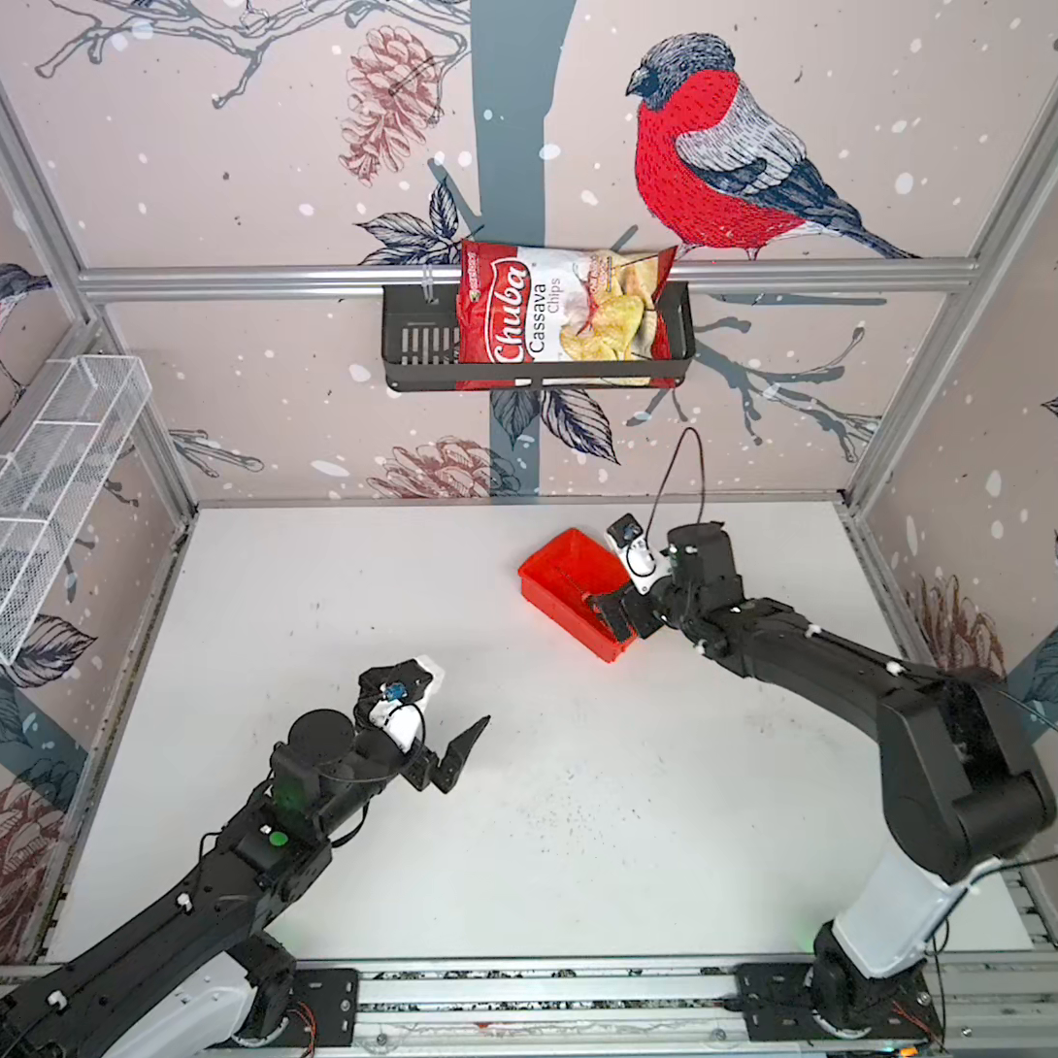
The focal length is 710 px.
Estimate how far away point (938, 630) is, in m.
1.06
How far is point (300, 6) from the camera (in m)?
0.76
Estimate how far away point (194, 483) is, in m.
1.24
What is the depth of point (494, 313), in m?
0.90
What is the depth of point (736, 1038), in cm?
73.8
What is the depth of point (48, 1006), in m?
0.44
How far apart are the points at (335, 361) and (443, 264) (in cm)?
22.4
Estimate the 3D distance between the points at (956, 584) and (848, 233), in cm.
51.5
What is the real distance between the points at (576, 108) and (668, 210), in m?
0.17
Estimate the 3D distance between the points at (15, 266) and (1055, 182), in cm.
124.9
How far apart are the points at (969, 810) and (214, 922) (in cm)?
54.4
